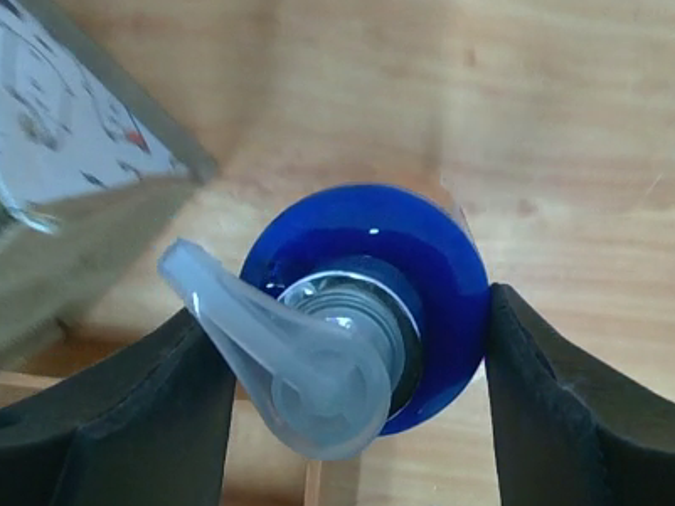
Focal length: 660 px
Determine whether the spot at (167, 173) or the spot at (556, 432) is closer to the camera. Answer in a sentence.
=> In the depth comparison of the spot at (167, 173) and the spot at (556, 432), the closer one is the spot at (556, 432).
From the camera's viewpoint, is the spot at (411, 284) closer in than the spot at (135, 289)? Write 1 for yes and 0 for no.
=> 1
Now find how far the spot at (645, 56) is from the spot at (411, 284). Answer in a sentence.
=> In the real scene, the spot at (411, 284) and the spot at (645, 56) are separated by 25.4 cm, point to point.
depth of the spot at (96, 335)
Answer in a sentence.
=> The spot at (96, 335) appears at a camera distance of 38.8 cm.
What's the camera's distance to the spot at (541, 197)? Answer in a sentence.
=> The distance between the lens and the spot at (541, 197) is 33.8 cm.
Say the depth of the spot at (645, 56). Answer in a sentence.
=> From the viewpoint of this photo, the spot at (645, 56) is 31.4 cm away.
